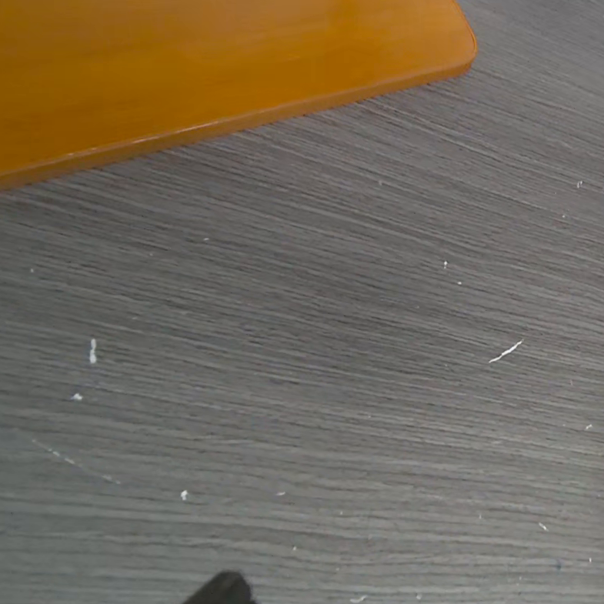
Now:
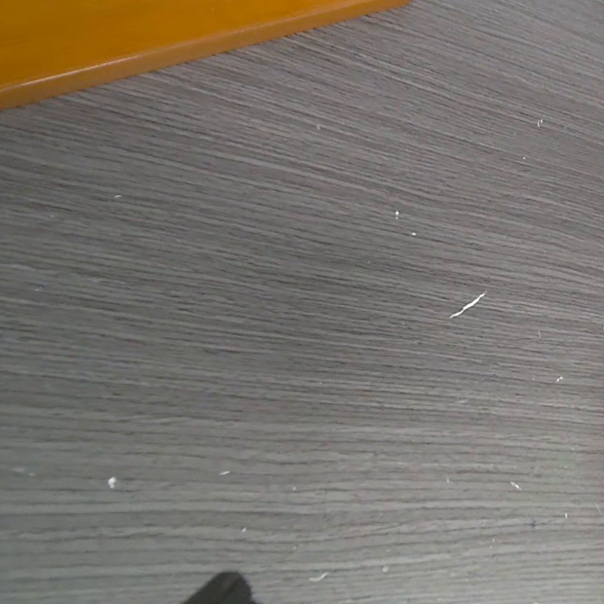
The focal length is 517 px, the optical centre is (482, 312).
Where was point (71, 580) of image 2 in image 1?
[144, 581]
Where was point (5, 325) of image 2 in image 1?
[106, 348]
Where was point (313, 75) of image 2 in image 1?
[378, 136]
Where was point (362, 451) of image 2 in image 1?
[403, 482]
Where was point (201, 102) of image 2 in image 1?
[280, 158]
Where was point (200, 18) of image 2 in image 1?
[285, 86]
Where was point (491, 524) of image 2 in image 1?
[519, 562]
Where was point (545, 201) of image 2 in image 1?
[582, 258]
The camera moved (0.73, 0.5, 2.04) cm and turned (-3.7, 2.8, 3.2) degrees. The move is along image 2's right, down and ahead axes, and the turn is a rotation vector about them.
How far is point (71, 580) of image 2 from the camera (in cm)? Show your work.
In image 1: (144, 581)
Lens distortion: small, but non-square pixels can throw off triangulation
Depth: about 17.8 cm
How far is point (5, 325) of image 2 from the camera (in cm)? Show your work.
In image 1: (106, 348)
Lens distortion: small
With the camera's turn undone = (106, 348) rotated by (3.7, -2.8, -3.2) degrees = (69, 338)
Disparity in x = 69 - 5 = 64 px
Pixels from centre = 69 - 482 = -413 px
Depth = (focal length * move right - pixels from centre * move ahead) / disparity = (517 * 0.73 - (-413) * 2.04) / 64 = (377.41 - (-842.52)) / 64 = 1219.93 / 64 = 19.1 cm
